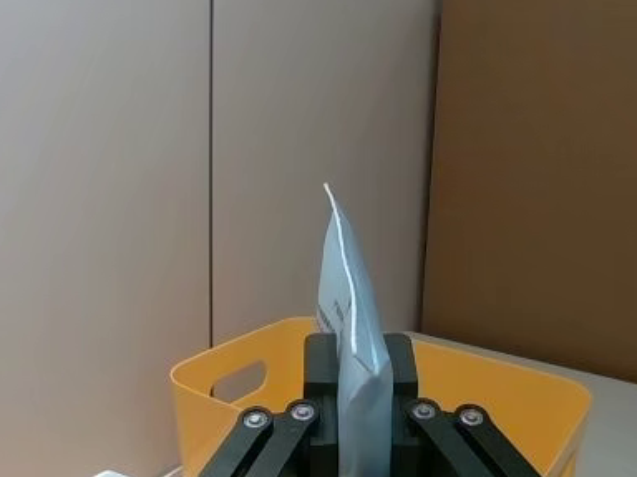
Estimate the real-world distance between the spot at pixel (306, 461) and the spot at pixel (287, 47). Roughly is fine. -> 55 cm
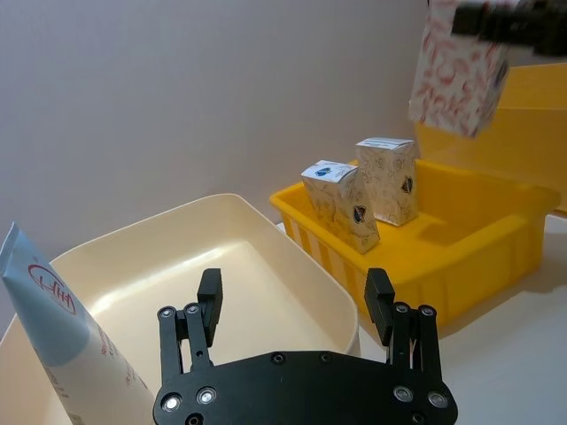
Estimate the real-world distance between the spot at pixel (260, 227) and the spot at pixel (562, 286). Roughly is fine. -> 29 cm
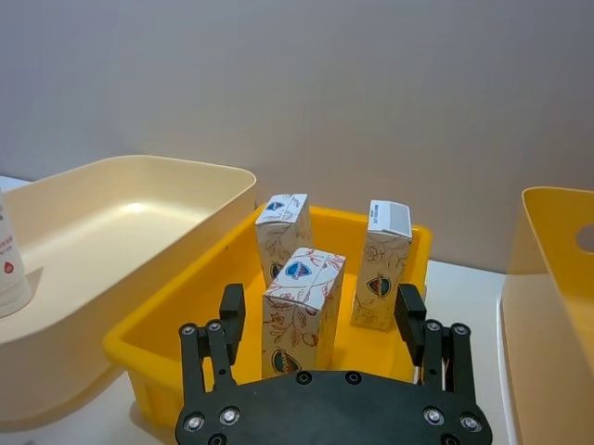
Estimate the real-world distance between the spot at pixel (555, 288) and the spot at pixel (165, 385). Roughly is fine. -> 22 cm
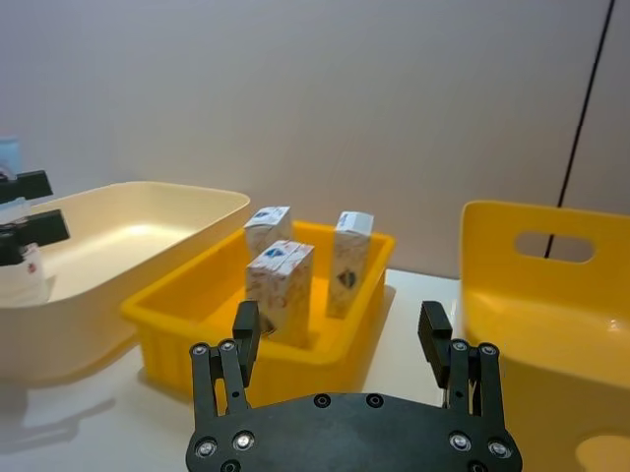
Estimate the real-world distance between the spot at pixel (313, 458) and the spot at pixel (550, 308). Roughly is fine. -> 43 cm
